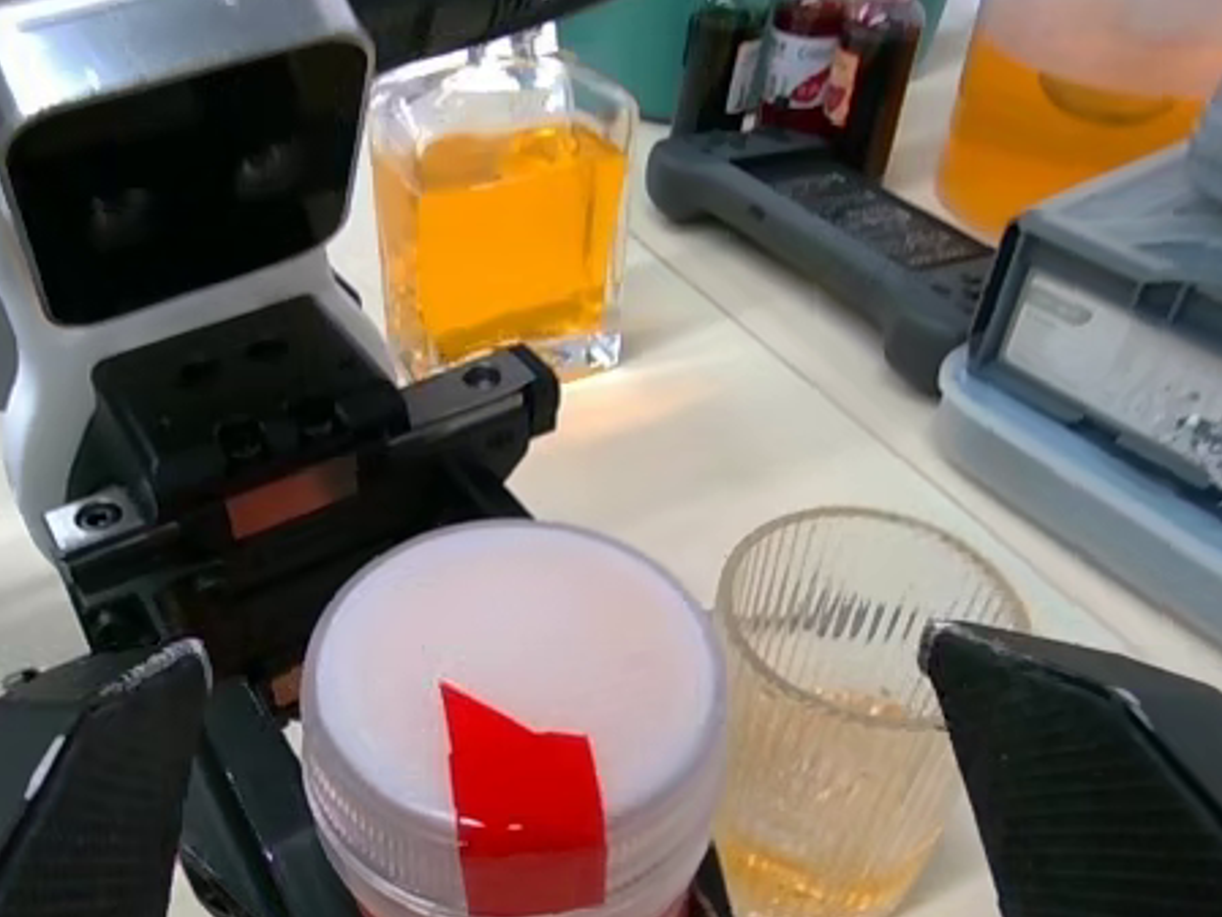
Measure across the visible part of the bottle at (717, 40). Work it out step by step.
Actual size ≈ 3.9 cm
Endpoints: (686, 35), (761, 47)
Size in pixels = √((761 - 686)² + (47 - 35)²) = 76 px
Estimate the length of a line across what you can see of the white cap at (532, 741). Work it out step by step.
Actual size ≈ 3.5 cm
Endpoints: (303, 741), (722, 741)
Size in pixels = 722 - 303 = 419 px
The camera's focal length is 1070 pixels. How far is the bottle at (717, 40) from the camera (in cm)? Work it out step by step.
Depth = focal length · actual size / size in pixels = 1070 · 3.9 / 76 = 54.9 cm
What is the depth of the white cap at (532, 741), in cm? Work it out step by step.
Depth = focal length · actual size / size in pixels = 1070 · 3.5 / 419 = 8.9 cm
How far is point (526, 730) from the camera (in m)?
0.09
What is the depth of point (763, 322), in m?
0.49
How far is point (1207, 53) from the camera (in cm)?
44.5
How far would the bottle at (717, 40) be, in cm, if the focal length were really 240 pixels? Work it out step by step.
Depth = focal length · actual size / size in pixels = 240 · 3.9 / 76 = 12.3 cm
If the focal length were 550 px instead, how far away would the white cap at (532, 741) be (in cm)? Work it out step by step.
Depth = focal length · actual size / size in pixels = 550 · 3.5 / 419 = 4.6 cm
